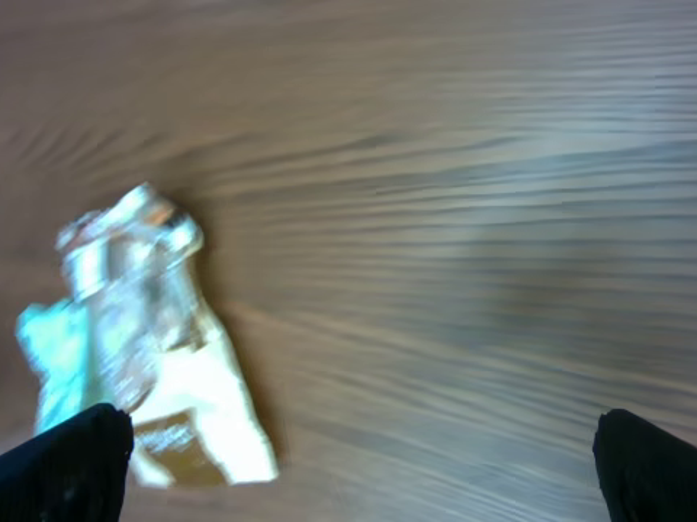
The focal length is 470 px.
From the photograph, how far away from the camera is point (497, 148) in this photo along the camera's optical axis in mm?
257

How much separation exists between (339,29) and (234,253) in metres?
0.166

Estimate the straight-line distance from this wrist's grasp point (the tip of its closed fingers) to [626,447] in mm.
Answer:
47

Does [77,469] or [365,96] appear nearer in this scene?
[77,469]

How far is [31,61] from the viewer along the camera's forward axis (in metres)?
0.422

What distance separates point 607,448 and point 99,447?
0.312 ft

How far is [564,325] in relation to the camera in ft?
0.821

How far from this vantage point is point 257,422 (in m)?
0.349

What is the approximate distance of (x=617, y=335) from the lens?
0.239m

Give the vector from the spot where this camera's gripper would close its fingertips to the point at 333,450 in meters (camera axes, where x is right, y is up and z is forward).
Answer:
(-0.015, -0.095, 0.229)

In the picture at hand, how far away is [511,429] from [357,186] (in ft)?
0.565

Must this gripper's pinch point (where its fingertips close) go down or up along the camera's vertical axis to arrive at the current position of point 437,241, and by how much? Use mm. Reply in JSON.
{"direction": "up", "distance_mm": 46}

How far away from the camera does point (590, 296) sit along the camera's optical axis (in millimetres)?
243

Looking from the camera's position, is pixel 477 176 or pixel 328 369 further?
pixel 328 369

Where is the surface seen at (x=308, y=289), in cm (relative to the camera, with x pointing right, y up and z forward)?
(-2.6, -1.9, 31.9)

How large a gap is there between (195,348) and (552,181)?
0.839ft

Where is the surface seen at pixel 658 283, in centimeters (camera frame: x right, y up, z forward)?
(15.6, -1.1, 22.9)

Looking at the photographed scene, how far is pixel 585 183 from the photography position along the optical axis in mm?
239

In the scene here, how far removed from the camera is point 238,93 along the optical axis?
0.329m

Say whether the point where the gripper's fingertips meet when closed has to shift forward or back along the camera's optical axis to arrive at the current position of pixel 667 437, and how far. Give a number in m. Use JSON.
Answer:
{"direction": "back", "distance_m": 0.020}

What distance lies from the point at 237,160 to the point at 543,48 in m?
0.207

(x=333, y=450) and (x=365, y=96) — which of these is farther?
(x=333, y=450)

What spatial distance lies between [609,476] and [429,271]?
7.72 inches

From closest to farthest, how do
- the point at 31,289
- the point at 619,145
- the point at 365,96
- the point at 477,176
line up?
1. the point at 619,145
2. the point at 477,176
3. the point at 365,96
4. the point at 31,289

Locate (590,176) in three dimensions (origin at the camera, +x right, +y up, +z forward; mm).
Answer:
(126, 44, 238)

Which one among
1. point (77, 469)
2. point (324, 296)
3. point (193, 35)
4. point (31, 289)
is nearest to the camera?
point (77, 469)

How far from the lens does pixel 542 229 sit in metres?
0.250
